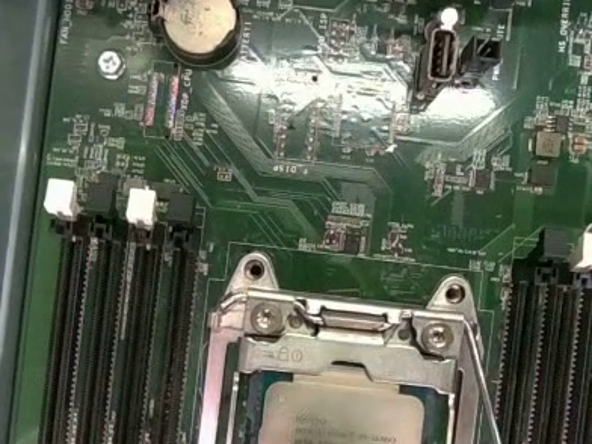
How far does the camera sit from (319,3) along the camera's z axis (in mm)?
174

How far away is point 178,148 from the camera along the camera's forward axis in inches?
6.63

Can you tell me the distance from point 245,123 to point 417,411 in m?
0.091

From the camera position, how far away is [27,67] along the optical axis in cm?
16.2

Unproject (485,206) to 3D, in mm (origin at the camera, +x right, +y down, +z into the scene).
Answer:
(53, -4, 169)

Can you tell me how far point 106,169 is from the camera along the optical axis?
0.549ft

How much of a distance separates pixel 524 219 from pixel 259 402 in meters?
0.089

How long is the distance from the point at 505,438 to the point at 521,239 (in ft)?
0.182

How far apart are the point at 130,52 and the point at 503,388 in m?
0.139

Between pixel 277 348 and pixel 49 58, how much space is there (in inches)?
4.01

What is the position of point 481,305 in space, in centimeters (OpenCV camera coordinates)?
(5.2, 2.3, 16.6)

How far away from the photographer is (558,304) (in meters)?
0.163

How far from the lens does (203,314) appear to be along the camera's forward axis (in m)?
0.162

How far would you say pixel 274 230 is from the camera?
167mm

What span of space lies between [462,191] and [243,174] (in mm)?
61

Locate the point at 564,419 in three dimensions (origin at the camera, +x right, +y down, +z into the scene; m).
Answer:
(0.073, 0.054, 0.160)

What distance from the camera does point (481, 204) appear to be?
16.9cm

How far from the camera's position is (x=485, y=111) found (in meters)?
0.172
